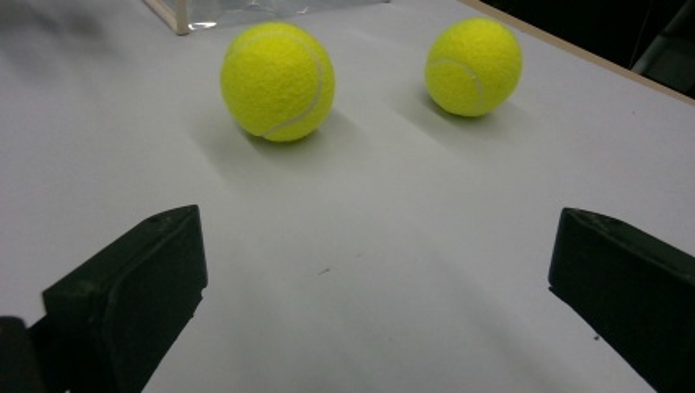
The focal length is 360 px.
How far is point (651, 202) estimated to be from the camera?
0.759 ft

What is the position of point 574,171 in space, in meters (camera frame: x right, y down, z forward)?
(0.156, -0.017, 0.243)

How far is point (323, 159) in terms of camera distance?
0.722 ft

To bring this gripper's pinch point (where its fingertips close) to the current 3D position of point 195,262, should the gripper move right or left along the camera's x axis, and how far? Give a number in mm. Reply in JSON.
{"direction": "left", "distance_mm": 44}

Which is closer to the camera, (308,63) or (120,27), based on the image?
(308,63)

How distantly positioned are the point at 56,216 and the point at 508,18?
1.790 feet

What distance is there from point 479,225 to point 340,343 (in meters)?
0.103

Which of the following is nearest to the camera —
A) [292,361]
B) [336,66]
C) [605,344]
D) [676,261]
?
[676,261]

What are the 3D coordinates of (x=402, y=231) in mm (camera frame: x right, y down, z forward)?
(29, 19, 189)

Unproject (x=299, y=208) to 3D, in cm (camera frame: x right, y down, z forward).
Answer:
(-2.5, 0.7, 19.1)

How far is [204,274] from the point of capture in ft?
0.284

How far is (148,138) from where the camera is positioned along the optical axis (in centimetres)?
21.4

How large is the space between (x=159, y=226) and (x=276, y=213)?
112 millimetres

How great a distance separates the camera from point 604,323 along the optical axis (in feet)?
0.245

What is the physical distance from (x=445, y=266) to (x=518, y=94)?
20.5 centimetres

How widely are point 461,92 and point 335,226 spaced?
5.11 inches

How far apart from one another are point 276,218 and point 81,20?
27.7 centimetres

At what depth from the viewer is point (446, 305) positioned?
0.164m

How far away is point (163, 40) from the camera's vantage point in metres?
0.297

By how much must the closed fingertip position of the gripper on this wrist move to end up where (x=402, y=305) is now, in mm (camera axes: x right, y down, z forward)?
(16, 43, 48)

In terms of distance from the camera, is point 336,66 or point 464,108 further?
point 336,66

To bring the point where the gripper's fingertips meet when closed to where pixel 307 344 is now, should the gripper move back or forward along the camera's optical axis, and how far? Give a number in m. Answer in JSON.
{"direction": "forward", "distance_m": 0.031}

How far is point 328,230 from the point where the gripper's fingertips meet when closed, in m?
0.075

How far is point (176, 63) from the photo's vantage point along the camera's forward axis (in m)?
0.275

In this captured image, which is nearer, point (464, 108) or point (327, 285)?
point (327, 285)

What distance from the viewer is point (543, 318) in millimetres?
165

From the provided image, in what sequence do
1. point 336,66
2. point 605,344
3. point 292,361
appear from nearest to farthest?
point 292,361 → point 605,344 → point 336,66
